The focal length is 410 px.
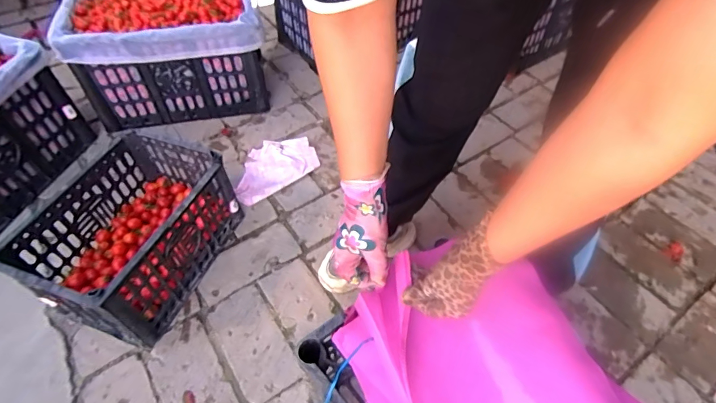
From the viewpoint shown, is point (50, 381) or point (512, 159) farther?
point (512, 159)

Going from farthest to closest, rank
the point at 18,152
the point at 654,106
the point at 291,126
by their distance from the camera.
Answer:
the point at 291,126 → the point at 18,152 → the point at 654,106

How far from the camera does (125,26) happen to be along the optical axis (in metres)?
1.048

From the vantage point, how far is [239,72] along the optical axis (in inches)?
45.95

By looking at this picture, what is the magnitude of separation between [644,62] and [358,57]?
232mm

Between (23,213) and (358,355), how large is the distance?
38.33 inches

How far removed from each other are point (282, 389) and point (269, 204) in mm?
446

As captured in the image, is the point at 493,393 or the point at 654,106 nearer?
the point at 654,106

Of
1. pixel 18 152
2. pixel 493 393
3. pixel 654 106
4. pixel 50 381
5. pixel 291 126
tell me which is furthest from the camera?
pixel 291 126

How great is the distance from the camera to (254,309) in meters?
0.866

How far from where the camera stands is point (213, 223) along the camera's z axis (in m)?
0.915

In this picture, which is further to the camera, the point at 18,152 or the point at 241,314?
the point at 18,152

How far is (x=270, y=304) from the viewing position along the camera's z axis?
0.874m

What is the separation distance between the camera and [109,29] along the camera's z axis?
1053mm

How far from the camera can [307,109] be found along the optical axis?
1283mm

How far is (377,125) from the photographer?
1.403 feet

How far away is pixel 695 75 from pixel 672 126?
0.115 feet

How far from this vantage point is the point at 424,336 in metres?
0.485

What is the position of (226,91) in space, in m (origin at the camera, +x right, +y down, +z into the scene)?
(-0.380, -0.319, 1.200)

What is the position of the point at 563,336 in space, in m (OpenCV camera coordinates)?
(0.249, 0.163, 0.483)

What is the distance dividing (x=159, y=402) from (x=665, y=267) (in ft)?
3.639

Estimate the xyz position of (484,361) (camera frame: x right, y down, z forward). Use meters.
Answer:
(0.149, 0.188, 0.474)

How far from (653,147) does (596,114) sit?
4.6 cm
